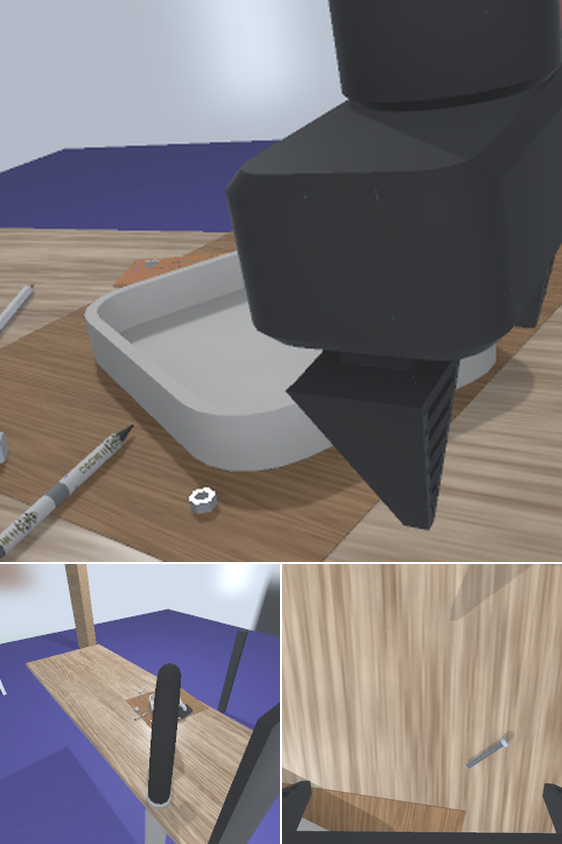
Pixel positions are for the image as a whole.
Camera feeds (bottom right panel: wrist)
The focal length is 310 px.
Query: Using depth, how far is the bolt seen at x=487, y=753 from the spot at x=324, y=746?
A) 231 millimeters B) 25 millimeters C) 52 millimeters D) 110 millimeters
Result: D)
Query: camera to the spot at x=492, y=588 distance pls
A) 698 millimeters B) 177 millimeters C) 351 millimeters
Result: B)
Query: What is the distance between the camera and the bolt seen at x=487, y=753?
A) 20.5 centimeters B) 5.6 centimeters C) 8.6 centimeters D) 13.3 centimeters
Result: A)
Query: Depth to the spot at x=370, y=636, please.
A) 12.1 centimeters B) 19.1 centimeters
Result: B)
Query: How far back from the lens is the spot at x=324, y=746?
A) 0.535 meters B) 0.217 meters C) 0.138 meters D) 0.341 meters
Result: B)
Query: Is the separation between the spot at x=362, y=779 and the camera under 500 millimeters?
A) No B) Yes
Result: B)
